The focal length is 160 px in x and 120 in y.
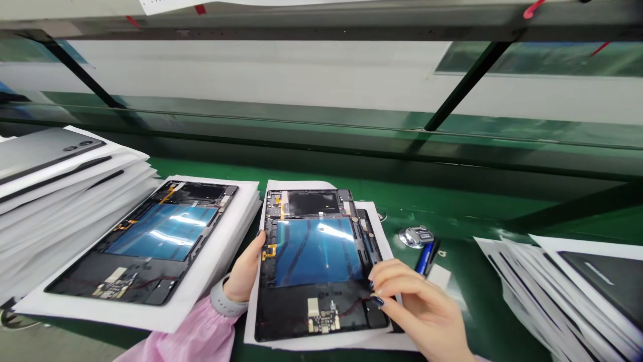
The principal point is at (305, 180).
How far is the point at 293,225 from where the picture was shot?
25.2 cm

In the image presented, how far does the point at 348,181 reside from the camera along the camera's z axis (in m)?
0.511

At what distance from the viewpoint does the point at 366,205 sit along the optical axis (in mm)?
370

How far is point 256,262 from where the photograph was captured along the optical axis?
214 mm

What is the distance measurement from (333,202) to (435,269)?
26.6cm

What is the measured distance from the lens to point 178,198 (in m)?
0.316

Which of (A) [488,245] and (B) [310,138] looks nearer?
(A) [488,245]

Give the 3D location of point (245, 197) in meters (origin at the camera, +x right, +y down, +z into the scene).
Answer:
(-0.124, 0.047, 0.320)

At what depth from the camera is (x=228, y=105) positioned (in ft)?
4.297

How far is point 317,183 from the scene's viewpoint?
0.311 metres

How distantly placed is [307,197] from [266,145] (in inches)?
20.16

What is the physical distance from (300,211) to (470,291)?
359mm

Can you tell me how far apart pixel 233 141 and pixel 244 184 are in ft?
1.641

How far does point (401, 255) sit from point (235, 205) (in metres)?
0.370

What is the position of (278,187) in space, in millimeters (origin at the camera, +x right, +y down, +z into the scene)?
(-52, 19, 292)

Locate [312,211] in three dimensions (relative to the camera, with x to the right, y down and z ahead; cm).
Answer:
(1.0, 7.2, 26.7)

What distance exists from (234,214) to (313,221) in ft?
0.490

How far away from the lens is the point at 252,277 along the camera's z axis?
209 mm

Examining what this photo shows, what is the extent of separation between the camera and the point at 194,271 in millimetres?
216
